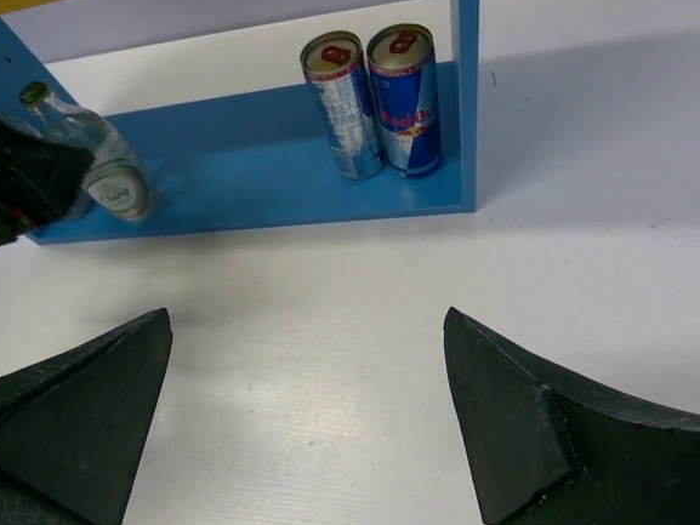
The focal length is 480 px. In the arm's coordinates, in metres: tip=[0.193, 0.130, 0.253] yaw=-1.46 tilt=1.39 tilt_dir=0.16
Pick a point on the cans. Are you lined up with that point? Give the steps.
Cans: at (380, 98)
Going straight down, the gripper lands at: (405, 445)
Gap right in the image ≈ 0.012 m (measured in the arm's xy plane; from this camera angle, the point appears left of the landing spot)
Gap up in the image ≈ 0.251 m
Image right, in the arm's axes = (cos(yaw), sin(yaw)) = (cos(-1.46), sin(-1.46)) = (0.111, -0.994)
Image up, in the arm's axes = (-sin(yaw), cos(yaw)) = (0.994, 0.111)
Move = gap right · image right + gap up · image up = 0.012 · (0.111, -0.994) + 0.251 · (0.994, 0.111) = (0.251, 0.016) m
Goal = tip + move = (0.193, 0.130) + (0.251, 0.016) = (0.444, 0.146) m
Distance to move = √(0.251² + 0.016²) = 0.252 m
Lined up (within 0.02 m)? 0.252 ≥ 0.02, so no
